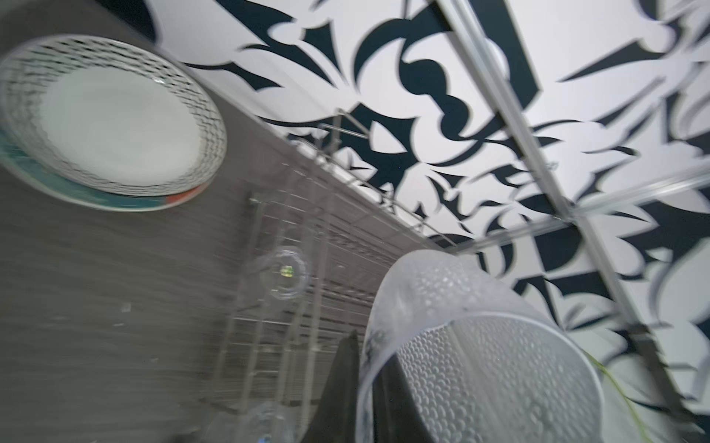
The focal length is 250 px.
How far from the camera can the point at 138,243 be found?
320 millimetres

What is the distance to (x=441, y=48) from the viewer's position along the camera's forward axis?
44.3 cm

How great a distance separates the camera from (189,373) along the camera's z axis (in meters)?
0.314

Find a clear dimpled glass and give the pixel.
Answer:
(480,344)

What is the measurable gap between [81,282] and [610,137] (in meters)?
0.975

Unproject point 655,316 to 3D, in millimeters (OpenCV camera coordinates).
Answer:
(720, 238, 605)

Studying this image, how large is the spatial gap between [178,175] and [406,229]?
25.43 inches

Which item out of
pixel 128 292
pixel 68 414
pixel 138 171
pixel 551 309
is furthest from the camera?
pixel 551 309

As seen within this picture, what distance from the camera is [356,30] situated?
1.377 feet

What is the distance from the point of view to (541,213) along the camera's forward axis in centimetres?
83.7

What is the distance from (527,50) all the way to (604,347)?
2.348ft

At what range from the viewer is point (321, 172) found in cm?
61.8

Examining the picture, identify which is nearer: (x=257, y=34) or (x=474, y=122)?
(x=257, y=34)

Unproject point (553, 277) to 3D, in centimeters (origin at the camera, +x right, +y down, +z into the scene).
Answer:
(59.8, 18.8, 77.5)

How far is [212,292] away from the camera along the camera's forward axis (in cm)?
36.3

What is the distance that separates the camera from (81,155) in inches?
11.40

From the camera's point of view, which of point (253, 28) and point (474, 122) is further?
point (474, 122)

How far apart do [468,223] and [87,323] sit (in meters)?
0.928
